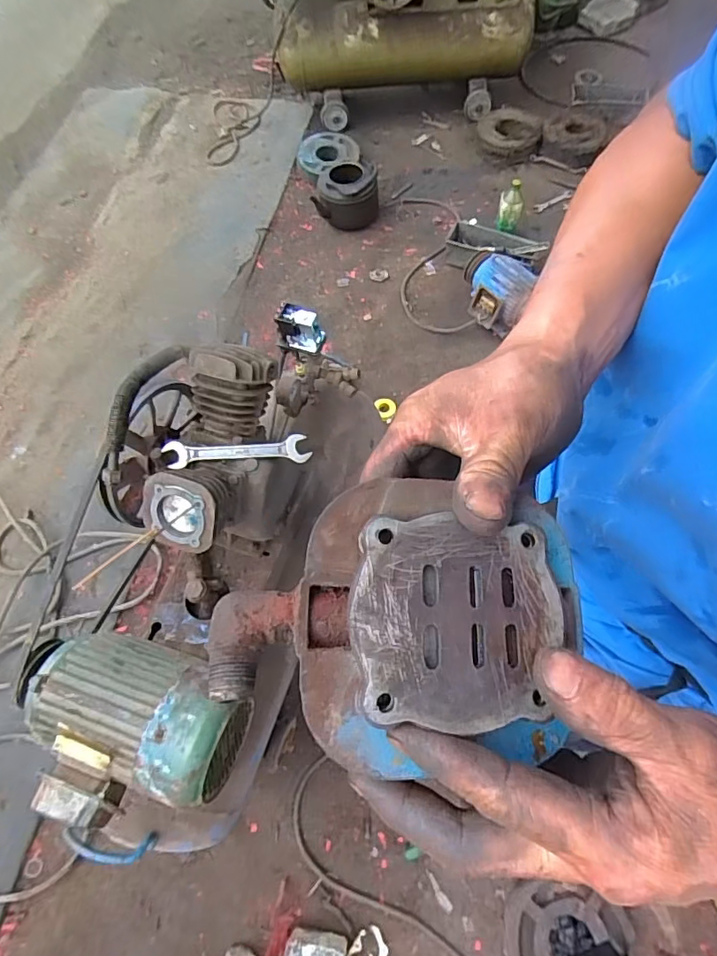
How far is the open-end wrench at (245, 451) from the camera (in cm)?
79.6
